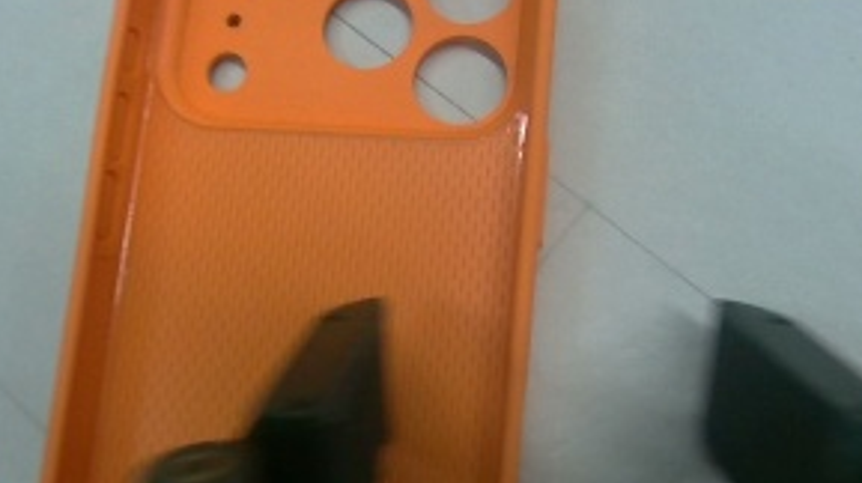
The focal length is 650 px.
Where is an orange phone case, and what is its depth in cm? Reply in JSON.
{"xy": [290, 198], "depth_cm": 11.7}
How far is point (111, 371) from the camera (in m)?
0.114
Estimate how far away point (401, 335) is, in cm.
11.2
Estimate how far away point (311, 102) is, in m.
0.119
